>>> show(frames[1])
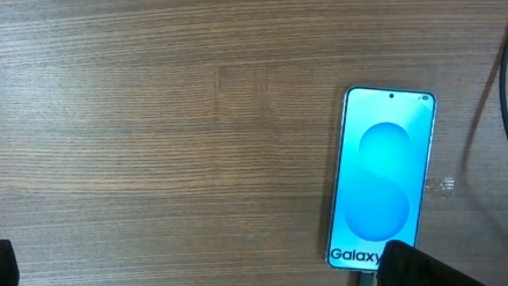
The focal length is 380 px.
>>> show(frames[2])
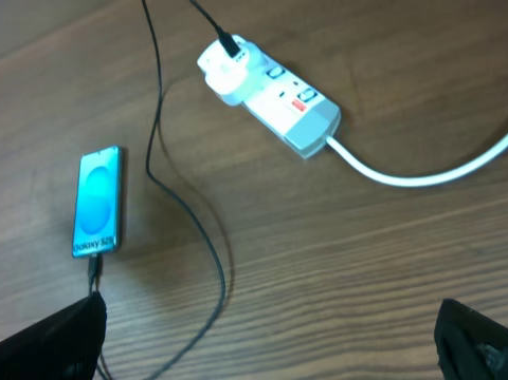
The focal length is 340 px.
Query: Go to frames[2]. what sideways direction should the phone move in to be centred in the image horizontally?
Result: right
